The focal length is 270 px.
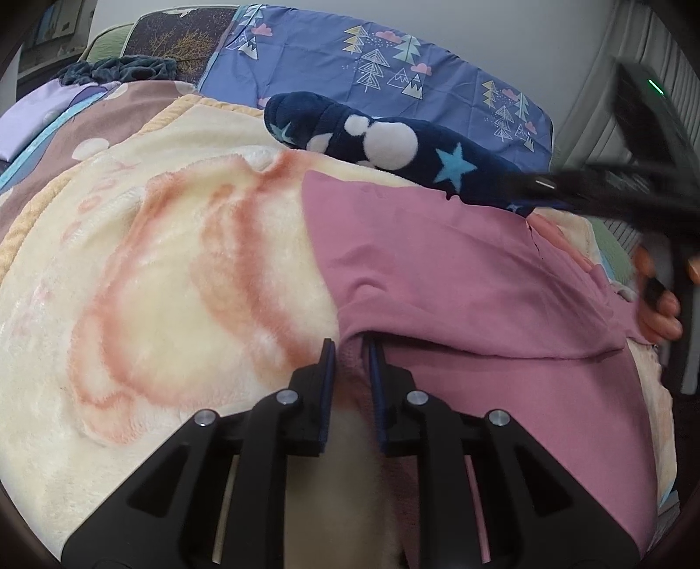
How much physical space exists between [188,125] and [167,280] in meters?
0.353

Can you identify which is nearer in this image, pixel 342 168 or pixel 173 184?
pixel 173 184

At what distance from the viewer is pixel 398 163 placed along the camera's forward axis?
0.283 meters

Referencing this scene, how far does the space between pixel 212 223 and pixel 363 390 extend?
134 mm

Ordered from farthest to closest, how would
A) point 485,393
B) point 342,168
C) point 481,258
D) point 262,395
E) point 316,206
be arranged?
point 342,168, point 481,258, point 316,206, point 485,393, point 262,395

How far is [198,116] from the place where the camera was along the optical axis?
1.175 ft

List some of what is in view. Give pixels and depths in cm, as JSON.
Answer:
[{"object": "cream blanket", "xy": [166, 281], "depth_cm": 11.7}, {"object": "pink garment", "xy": [460, 281], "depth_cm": 18.5}]

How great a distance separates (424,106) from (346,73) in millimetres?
303

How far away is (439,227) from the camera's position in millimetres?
225

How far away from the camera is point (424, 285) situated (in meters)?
0.168

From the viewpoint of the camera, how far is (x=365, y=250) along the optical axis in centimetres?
16.7

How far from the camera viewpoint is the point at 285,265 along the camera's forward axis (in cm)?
15.2

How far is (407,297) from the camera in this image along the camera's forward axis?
152 millimetres

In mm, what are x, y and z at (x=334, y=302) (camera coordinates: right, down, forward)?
(-8, 13, 144)

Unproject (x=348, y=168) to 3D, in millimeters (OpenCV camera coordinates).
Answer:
(-1, -109, 252)

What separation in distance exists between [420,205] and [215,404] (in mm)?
231

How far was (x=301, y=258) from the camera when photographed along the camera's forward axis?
0.526 ft

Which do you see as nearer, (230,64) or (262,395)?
(262,395)
